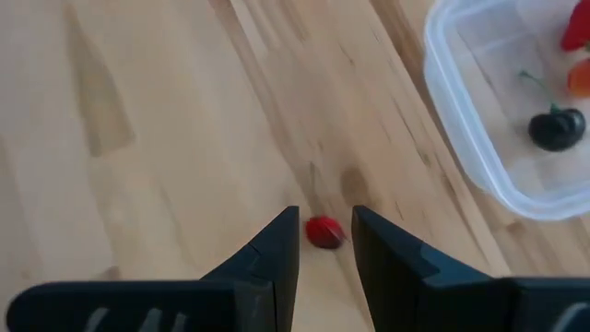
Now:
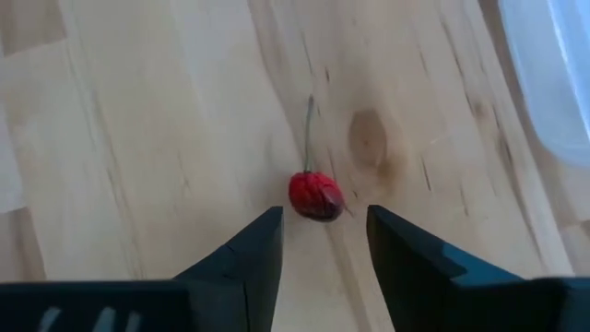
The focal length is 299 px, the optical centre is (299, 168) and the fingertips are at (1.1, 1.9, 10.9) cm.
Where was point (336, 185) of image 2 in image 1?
[338, 223]
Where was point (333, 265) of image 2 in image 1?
[342, 279]
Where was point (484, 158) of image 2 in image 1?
[435, 192]
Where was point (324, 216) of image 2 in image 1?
[333, 246]
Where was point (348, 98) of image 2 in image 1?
[337, 160]
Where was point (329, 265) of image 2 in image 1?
[340, 279]
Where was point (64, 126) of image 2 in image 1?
[139, 203]
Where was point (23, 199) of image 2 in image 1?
[113, 261]
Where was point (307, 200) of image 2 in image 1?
[320, 237]
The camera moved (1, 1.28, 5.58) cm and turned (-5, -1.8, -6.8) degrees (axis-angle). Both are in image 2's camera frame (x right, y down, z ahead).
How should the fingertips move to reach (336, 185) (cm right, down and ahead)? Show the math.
In image 1: (338, 223)
Lens distortion: small
Without the rotation = (338, 223) rotated by (5, 1.8, 6.8) degrees = (342, 201)
Disparity in y = 201 - 185 = 16 px
Pixels from centre = 201 - 168 = 33 px
Depth = (focal length × move down - pixels from centre × move ahead) / disparity = (299 × 1.28 - 33 × 5.58) / 16 = (382.72 - 184.14) / 16 = 198.58 / 16 = 12.4 cm
Right of the camera = (x - centre x) × depth / focal length = (336 - 299) × 12.4 / 299 = 1.5 cm
Down from the camera = (y - centre y) × depth / focal length = (185 - 168) × 12.4 / 299 = 0.7 cm
From the fingertips = (right, down, depth) - fingertips = (1.5, 0.7, 12.4) - (1.1, 1.9, 10.9) = (0.4, -1.2, 1.5) cm
Between the fingers? no
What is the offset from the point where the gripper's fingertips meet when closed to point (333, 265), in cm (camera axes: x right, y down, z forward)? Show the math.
In image 1: (342, 279)
Lens distortion: small, but there's too little parallax to triangulate reliably
Estimated depth ≈ 12.4 cm
Right of the camera = (x - centre x) × depth / focal length = (333 - 299) × 12.4 / 299 = 1.4 cm
Down from the camera = (y - centre y) × depth / focal length = (265 - 168) × 12.4 / 299 = 4.0 cm
From the fingertips = (right, down, depth) - fingertips = (1.4, 4.0, 12.4) - (1.1, 1.9, 10.9) = (0.3, 2.1, 1.5) cm
Between the fingers? no
